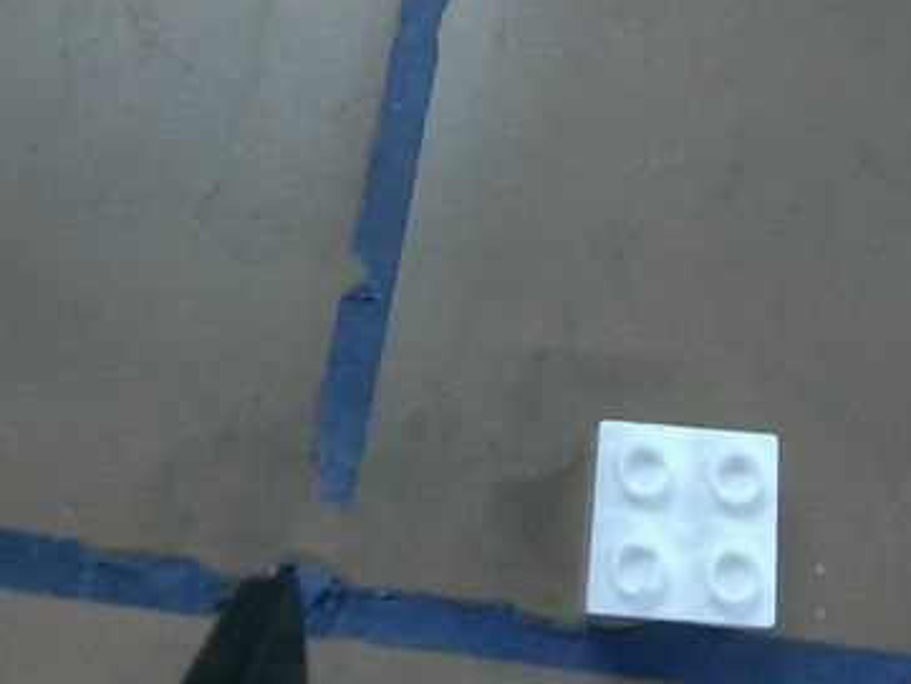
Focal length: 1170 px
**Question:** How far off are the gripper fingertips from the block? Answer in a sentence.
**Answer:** Measured at the fingertips, my distance to the block is 4.0 centimetres.

